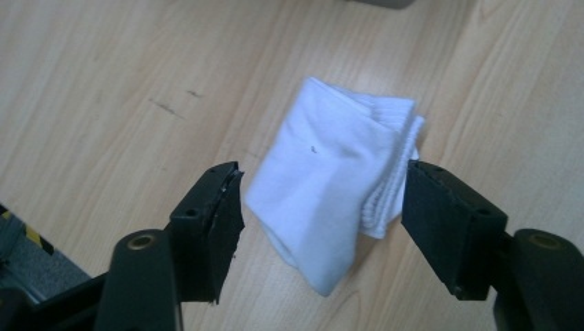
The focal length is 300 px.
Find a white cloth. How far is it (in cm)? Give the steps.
Position in the image: (325, 193)
Edges: (291, 263), (377, 96)
Size in the image = √((377 − 291)² + (263 − 96)²) = 188 px
True size ≈ 10.1 cm
Depth = focal length × true size / size in the image = 300 × 10.1 / 188 = 16.1 cm
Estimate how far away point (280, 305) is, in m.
0.19
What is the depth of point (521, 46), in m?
0.17
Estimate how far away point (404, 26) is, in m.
0.19
